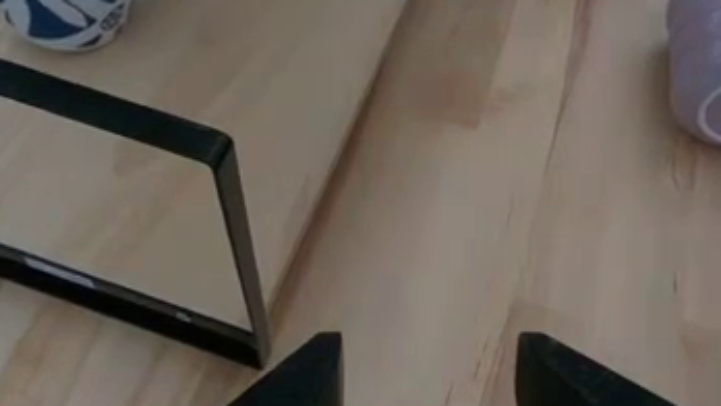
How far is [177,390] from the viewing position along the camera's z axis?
1.053ft

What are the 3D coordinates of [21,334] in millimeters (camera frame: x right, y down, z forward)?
(-167, 65, 331)

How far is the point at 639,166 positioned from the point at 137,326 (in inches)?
12.16

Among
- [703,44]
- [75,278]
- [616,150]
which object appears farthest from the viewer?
[616,150]

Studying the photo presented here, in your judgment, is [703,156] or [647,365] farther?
[703,156]

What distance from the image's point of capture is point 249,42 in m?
0.39

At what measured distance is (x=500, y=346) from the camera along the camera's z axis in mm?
345

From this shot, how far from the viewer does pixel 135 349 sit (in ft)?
1.08

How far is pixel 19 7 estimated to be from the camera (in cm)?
34.4

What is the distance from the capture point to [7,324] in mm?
333

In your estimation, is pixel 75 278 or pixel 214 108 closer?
pixel 75 278

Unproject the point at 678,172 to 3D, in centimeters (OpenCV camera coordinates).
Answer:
(19.9, -1.9, 41.6)

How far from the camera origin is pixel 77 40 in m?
0.36

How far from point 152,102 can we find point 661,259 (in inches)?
11.66

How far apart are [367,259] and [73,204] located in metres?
0.15

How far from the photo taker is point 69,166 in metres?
0.33

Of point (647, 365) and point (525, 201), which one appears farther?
point (525, 201)

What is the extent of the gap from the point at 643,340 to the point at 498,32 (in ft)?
0.77

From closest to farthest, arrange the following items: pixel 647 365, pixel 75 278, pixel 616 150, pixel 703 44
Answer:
pixel 75 278 → pixel 647 365 → pixel 703 44 → pixel 616 150

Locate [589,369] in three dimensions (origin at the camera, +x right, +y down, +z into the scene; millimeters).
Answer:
(31, 22, 88)

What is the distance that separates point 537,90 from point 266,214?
0.712ft

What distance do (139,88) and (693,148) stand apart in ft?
1.11

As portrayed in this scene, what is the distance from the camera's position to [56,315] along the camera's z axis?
33.7 cm
